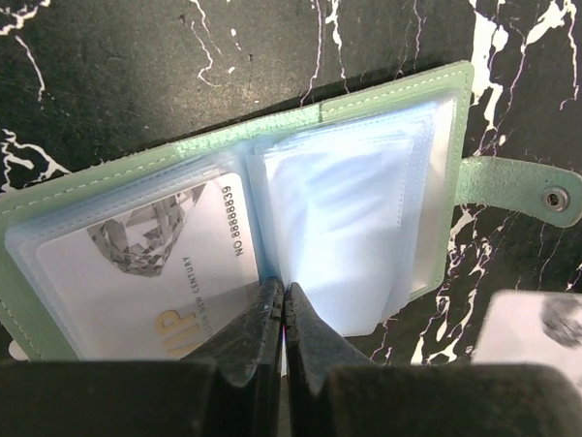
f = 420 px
How would the fingertips need to move, in centimeters along the camera axes x right, y down, z forward, to reach the pale credit card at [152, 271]? Give x, y, z.
[-3.5, -0.8, -3.5]
